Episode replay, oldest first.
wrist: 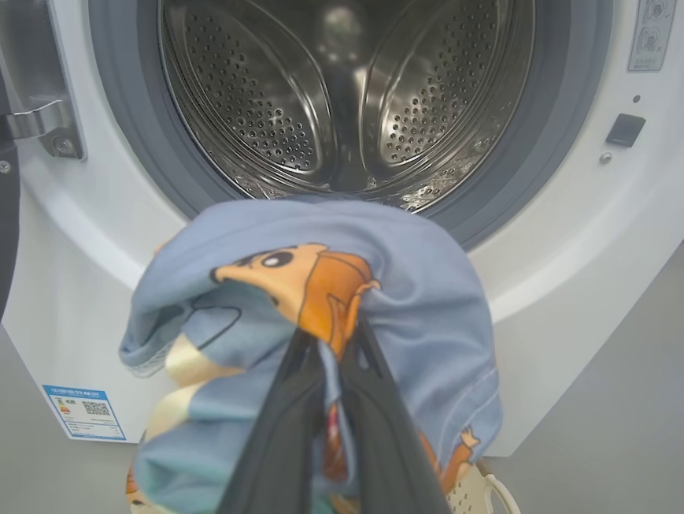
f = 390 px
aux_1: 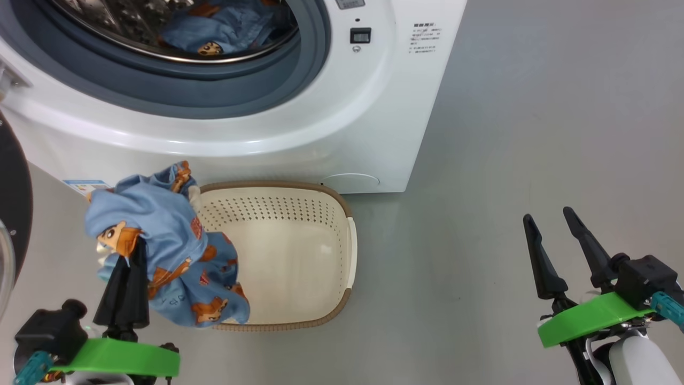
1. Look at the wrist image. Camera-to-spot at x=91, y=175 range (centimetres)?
Its depth is about 26.8 cm.
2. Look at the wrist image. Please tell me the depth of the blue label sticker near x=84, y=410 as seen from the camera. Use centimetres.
I'd say 41.2 cm.
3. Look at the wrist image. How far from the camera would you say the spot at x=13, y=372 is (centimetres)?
About 53.1 cm.
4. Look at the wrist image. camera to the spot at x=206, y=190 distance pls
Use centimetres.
Around 28.7 cm.
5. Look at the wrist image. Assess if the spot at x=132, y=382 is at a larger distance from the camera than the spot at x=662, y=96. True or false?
true
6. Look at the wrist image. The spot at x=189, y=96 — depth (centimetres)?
I'd say 28.5 cm.
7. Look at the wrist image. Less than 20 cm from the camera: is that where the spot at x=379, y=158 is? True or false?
false
